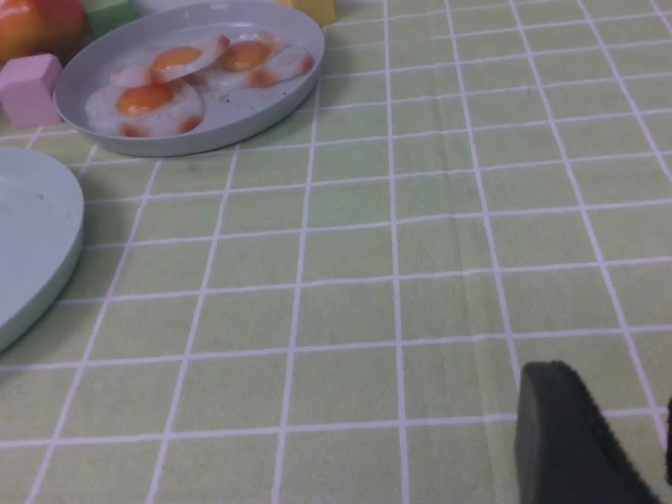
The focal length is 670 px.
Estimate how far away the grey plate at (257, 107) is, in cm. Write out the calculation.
Real size: about 18.7 cm
Edge pixels: (59, 111), (324, 48)
Size in pixels = sqrt((324 - 59)^2 + (111 - 48)^2) = 272 px
Distance from the camera = focal length * real size / size in pixels = 670 * 18.7 / 272 = 46.1 cm
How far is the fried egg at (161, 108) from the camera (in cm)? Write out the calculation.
Real size: about 8.1 cm
Edge pixels: (87, 114), (203, 106)
Size in pixels = sqrt((203 - 87)^2 + (114 - 106)^2) = 116 px
Distance from the camera = focal length * real size / size in pixels = 670 * 8.1 / 116 = 46.8 cm
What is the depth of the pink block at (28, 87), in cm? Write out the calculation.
Real size: about 4.8 cm
Edge pixels: (25, 57), (34, 126)
Size in pixels = sqrt((34 - 25)^2 + (126 - 57)^2) = 70 px
Distance from the camera = focal length * real size / size in pixels = 670 * 4.8 / 70 = 45.9 cm
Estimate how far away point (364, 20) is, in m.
0.53
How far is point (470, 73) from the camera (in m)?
0.45
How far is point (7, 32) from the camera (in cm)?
47.9
